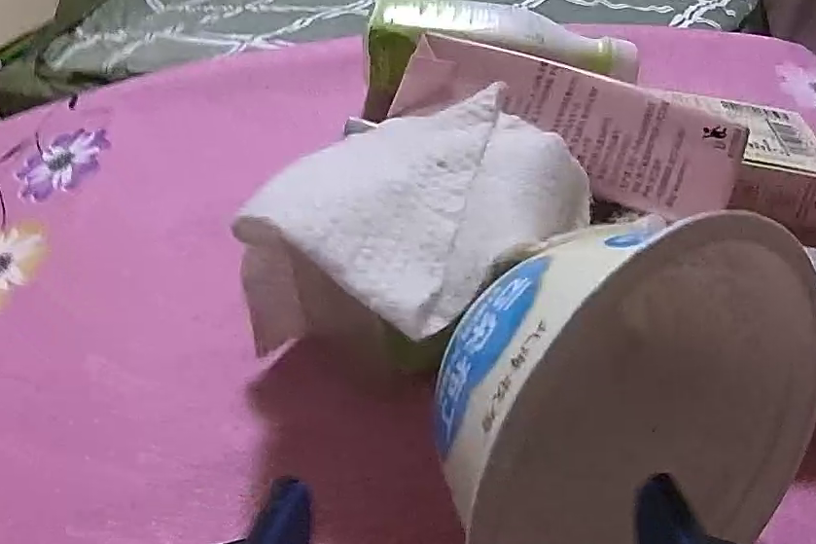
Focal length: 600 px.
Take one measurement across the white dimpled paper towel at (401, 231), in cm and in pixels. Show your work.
True size: about 10.1 cm
Edge pixels: (245, 293), (578, 162)
Size in the image = sqrt((578 - 245)^2 + (293 - 162)^2) = 358 px
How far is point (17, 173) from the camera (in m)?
0.278
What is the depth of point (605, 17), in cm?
103.6
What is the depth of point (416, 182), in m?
0.146
